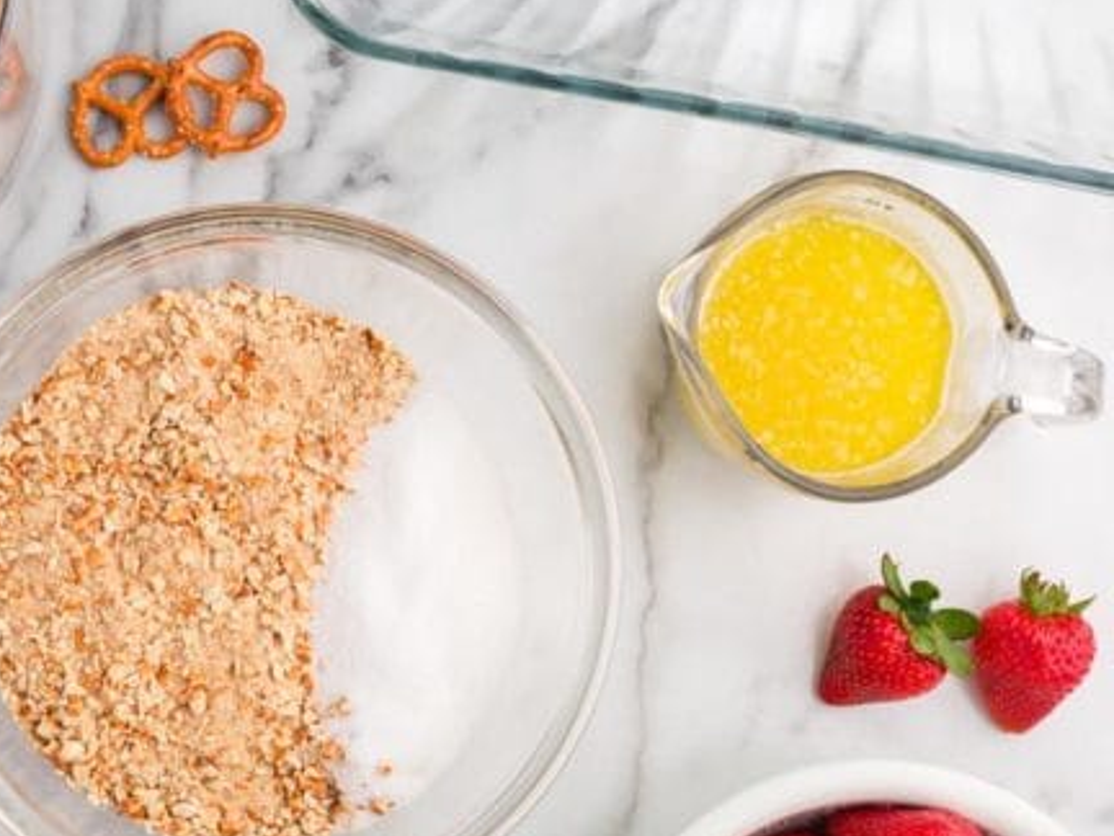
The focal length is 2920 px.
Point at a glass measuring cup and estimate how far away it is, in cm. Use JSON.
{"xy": [973, 310], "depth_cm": 82.8}
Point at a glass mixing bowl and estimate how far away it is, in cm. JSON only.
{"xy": [511, 507], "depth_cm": 85.0}
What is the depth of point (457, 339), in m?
0.854
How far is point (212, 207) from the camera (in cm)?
83.2
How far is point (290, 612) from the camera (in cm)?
81.3
